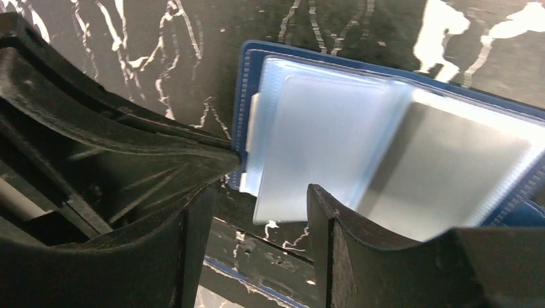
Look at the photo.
The distance between the lens and pixel column 254, row 149 is 0.17 m.
Between pixel column 28, row 141 and pixel column 246, row 256, the distance is 0.21 m.
Of pixel column 28, row 141 and pixel column 486, row 61, the one sitting further away is pixel column 486, row 61.
The range from the camera to pixel column 272, row 147 is 0.16 m.
As the crow flies, pixel column 486, row 61 to pixel column 254, row 149 is 0.12 m.
